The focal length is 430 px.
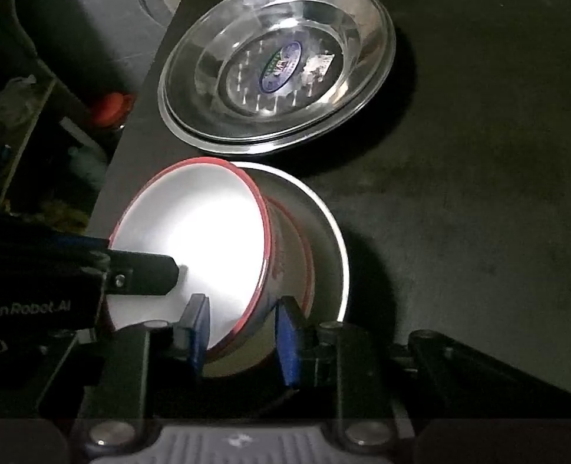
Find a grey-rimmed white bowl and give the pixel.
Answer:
(324, 234)

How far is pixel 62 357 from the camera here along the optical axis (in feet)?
0.247

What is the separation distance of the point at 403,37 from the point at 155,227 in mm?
239

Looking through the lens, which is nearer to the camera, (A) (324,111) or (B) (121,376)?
(B) (121,376)

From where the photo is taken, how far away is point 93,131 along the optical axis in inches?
52.52

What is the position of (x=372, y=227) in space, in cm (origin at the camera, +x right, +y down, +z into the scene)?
(5.0, -0.2, 24.9)

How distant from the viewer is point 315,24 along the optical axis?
310 millimetres

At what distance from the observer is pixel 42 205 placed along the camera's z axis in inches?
45.21

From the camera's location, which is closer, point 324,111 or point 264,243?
point 264,243

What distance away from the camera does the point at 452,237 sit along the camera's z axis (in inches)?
9.17

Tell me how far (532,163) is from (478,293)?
0.088m

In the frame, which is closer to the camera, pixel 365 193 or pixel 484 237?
pixel 484 237

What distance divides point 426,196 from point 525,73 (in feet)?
0.406

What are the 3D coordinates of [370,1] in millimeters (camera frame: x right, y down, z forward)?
(64, -162, 278)

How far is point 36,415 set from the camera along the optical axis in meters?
0.056

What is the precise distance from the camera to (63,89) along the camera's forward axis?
3.888 ft

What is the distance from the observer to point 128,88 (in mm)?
1349

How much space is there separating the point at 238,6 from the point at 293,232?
23.9cm
